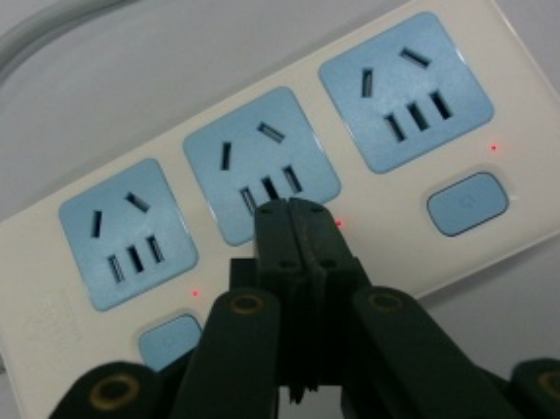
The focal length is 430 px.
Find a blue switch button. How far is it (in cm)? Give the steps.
Pixel: (466, 202)
Opposite edges: (433, 221), (503, 186)
Span in the image = √((503 − 433)² + (221 − 186)²) = 78 px
Physical span ≈ 1.9 cm
Distance from the camera = focal length × physical span ÷ span in the image = 430 × 1.9 ÷ 78 = 10.5 cm
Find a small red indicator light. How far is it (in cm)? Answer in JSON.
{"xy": [339, 224], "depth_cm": 10.9}
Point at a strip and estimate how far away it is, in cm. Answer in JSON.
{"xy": [523, 138], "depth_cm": 10.4}
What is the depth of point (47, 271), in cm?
12.4
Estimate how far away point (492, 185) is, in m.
0.104
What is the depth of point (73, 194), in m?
0.125
